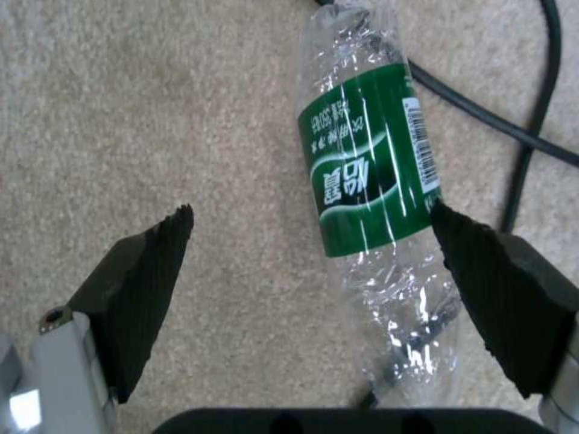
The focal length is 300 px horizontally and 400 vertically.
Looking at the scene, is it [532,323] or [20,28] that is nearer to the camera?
[532,323]

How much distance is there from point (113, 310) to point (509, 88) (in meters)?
0.237

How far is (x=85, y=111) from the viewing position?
15.2cm

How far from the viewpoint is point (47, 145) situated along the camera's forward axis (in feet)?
0.487

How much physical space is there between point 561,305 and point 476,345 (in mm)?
128

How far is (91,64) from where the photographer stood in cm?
15.3

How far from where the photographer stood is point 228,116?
16.2 centimetres

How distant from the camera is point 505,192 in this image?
18.8 cm

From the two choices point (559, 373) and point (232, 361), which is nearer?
point (559, 373)

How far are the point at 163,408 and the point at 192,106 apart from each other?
4.82 inches

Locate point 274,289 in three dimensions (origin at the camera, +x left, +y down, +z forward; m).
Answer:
(0.009, 0.030, 0.164)

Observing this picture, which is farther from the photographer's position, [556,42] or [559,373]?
[556,42]

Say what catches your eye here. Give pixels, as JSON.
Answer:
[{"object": "black cable", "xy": [512, 126]}, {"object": "green label", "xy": [362, 180]}]

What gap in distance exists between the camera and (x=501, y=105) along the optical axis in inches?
7.51

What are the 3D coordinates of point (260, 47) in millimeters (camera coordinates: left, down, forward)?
(17, -72, 164)

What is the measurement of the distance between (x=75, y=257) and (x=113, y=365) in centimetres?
10.2

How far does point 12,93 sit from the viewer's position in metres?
0.146

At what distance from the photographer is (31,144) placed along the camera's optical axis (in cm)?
14.7
